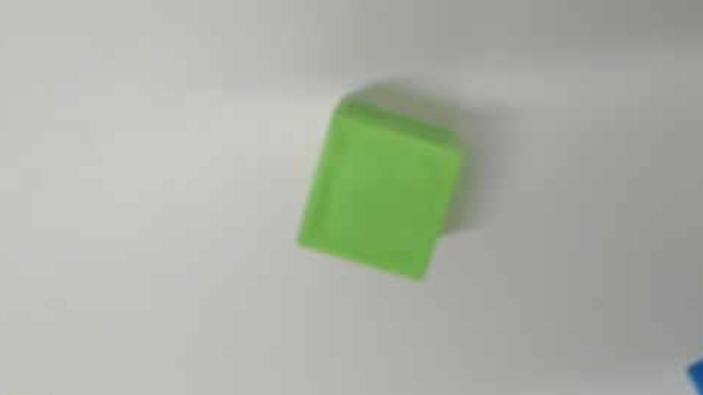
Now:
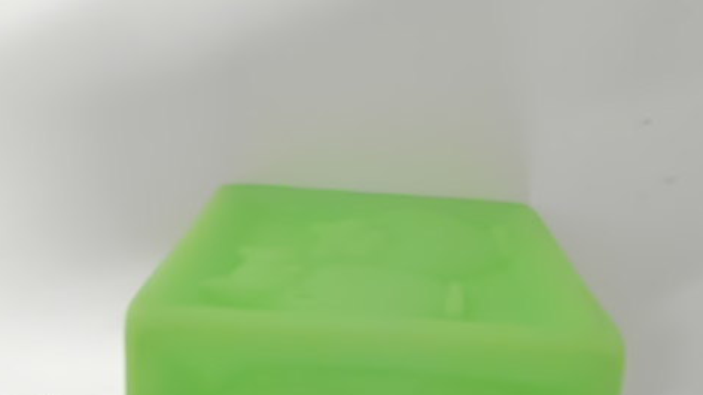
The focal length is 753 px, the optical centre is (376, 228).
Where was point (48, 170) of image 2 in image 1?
[278, 76]
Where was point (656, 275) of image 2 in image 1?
[495, 170]
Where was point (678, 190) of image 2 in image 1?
[508, 138]
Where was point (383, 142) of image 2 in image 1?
[405, 95]
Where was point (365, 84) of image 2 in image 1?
[404, 72]
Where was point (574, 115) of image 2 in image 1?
[476, 101]
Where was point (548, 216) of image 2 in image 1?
[459, 138]
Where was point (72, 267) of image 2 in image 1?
[274, 115]
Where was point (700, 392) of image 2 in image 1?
[503, 223]
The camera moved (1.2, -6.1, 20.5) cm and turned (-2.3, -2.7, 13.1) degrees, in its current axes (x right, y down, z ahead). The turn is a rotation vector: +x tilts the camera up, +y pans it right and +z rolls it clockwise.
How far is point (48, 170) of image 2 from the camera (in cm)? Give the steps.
Match in image 1: (278, 76)
Lens distortion: small
Corrected for the turn = (278, 76) rotated by (2.3, 2.7, -13.1) degrees = (278, 68)
Disparity in x = 278 - 48 = 230 px
Pixels from centre = 278 - 376 = -98 px
Depth = (focal length × move right - pixels from centre × move ahead) / disparity = (753 × 1.2 - (-98) × 20.5) / 230 = (903.6 - (-2009)) / 230 = 2912.6 / 230 = 12.7 cm
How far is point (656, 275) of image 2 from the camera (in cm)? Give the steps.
Match in image 1: (495, 170)
Lens distortion: small
Corrected for the turn = (495, 170) rotated by (2.3, 2.7, -13.1) degrees = (512, 109)
Disparity in y = 109 - 275 = -166 px
Pixels from centre = 109 - 228 = -119 px
Depth = (focal length × move down - pixels from centre × move ahead) / disparity = (753 × (-6.1) - (-119) × 20.5) / (-166) = (-4593.3 - (-2439.5)) / (-166) = -2153.8 / (-166) = 13.0 cm
